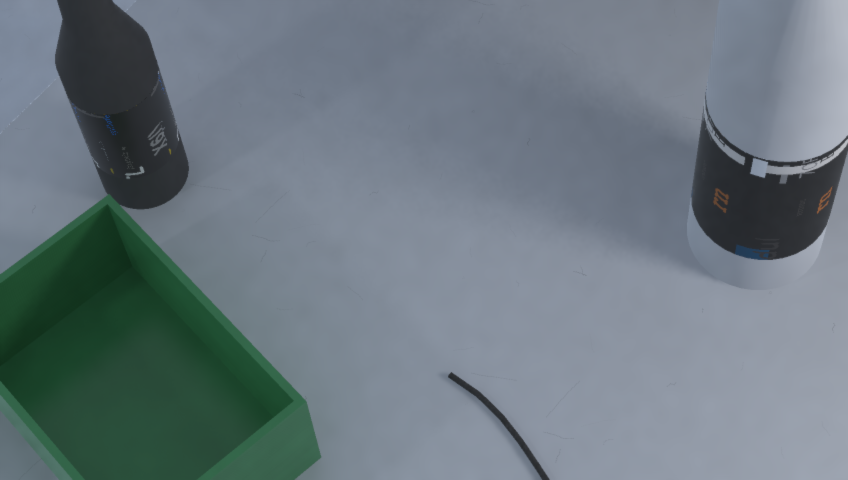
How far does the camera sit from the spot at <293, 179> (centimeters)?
122.5cm
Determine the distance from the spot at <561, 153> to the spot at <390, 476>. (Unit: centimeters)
25.8cm
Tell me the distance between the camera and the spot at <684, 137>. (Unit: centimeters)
122.4cm
